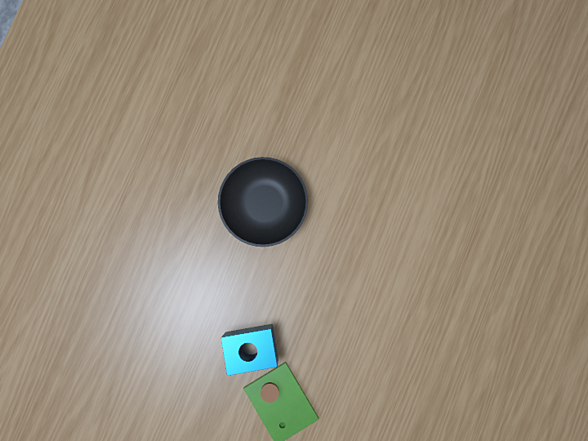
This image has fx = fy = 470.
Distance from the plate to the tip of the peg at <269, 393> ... 0.8 cm
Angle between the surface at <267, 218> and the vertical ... 90 deg
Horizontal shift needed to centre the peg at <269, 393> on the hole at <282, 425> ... 4.4 cm
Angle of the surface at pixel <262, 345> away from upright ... 90 deg
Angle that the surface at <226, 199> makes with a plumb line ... 38 deg
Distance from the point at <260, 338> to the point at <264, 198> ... 17.7 cm
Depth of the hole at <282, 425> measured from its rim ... 0.7 cm
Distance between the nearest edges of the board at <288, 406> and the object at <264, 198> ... 14.9 cm
